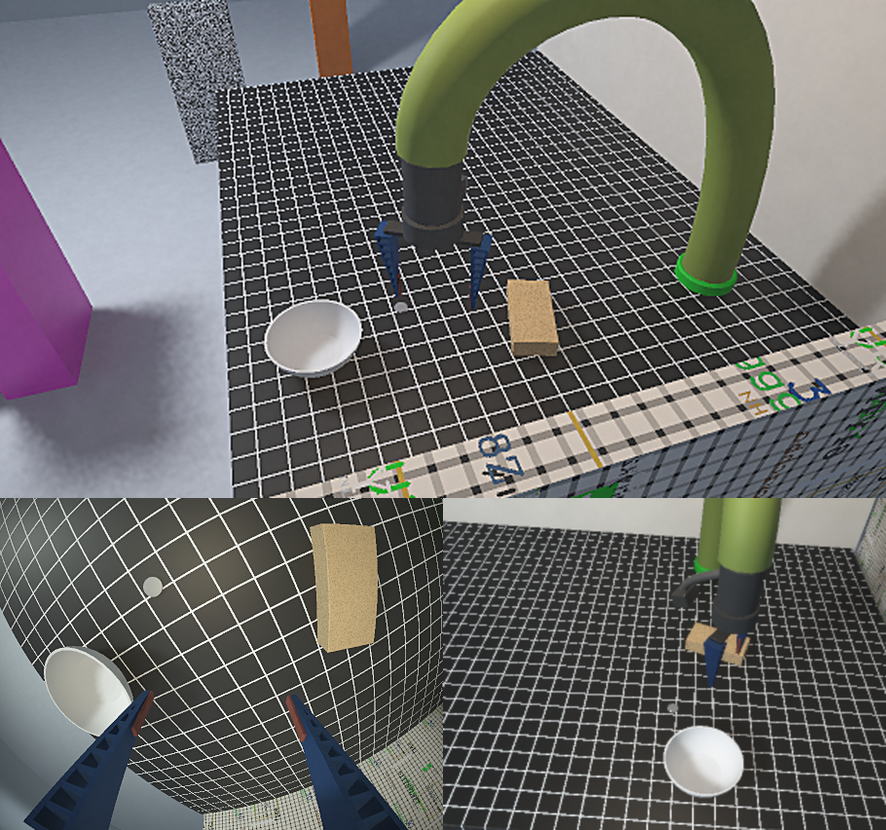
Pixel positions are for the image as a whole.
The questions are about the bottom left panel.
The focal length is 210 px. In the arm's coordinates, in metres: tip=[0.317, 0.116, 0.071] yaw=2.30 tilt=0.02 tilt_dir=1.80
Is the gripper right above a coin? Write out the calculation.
Coin: at (153, 587)
Spot straight below the gripper: (220, 645)
Error right in the picture ≈ -0.067 m
Error up in the picture ≈ 0.060 m
Picture right, in the arm's axes = (cos(yaw), sin(yaw)) = (cos(2.30), sin(2.30)) = (-0.666, 0.746)
Picture up, in the arm's axes = (-sin(yaw), cos(yaw)) = (-0.746, -0.666)
Move = error right · picture right + error up · picture up = -0.067 · (-0.666, 0.746) + 0.060 · (-0.746, -0.666) = (0.000, -0.090) m
Goal = tip + move = (0.317, 0.116) + (0.000, -0.090) = (0.317, 0.026) m
Distance to move = √(0.000² + (-0.090)²) = 0.090 m
Lined up (within 0.02 m)? 0.090 ≥ 0.02, so no
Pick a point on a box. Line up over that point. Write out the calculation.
Box: at (344, 585)
Spot straight below the gripper: (220, 645)
Error right in the picture ≈ 0.111 m
Error up in the picture ≈ 0.075 m
Picture right, in the arm's axes = (cos(yaw), sin(yaw)) = (cos(2.30), sin(2.30)) = (-0.666, 0.746)
Picture up, in the arm's axes = (-sin(yaw), cos(yaw)) = (-0.746, -0.666)
Move = error right · picture right + error up · picture up = 0.111 · (-0.666, 0.746) + 0.075 · (-0.746, -0.666) = (-0.130, 0.033) m
Goal = tip + move = (0.317, 0.116) + (-0.130, 0.033) = (0.187, 0.149) m
Distance to move = √((-0.130)² + 0.033²) = 0.134 m
Lined up before moving (within 0.02 m)? 0.134 ≥ 0.02, so no
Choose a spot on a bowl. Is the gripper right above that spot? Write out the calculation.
Bowl: at (87, 688)
Spot straight below the gripper: (220, 645)
Error right in the picture ≈ -0.180 m
Error up in the picture ≈ -0.067 m
Picture right, in the arm's axes = (cos(yaw), sin(yaw)) = (cos(2.30), sin(2.30)) = (-0.666, 0.746)
Picture up, in the arm's axes = (-sin(yaw), cos(yaw)) = (-0.746, -0.666)
Move = error right · picture right + error up · picture up = -0.180 · (-0.666, 0.746) + (-0.067) · (-0.746, -0.666) = (0.170, -0.090) m
Goal = tip + move = (0.317, 0.116) + (0.170, -0.090) = (0.487, 0.026) m
Distance to move = √(0.170² + (-0.090)²) = 0.192 m
Lined up (within 0.02 m)? 0.192 ≥ 0.02, so no
